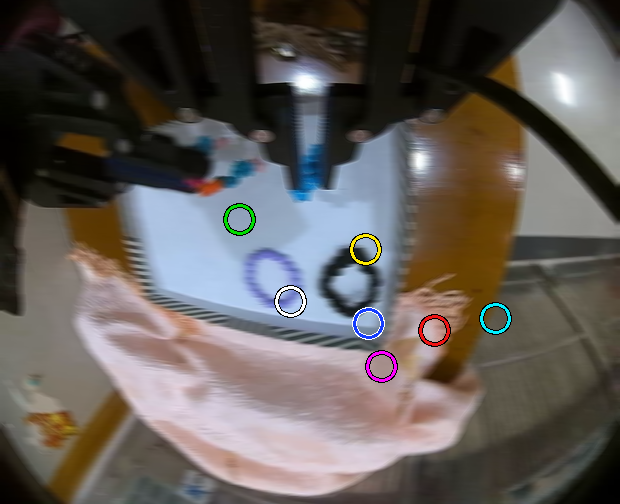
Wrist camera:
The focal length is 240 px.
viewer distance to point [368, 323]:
24.5 cm
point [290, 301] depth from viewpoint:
25.1 cm
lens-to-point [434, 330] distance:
23.2 cm
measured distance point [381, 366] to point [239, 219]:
22.1 cm
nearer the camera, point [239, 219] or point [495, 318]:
point [239, 219]
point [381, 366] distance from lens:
23.1 cm
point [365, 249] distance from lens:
21.5 cm
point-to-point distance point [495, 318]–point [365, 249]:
84.6 cm
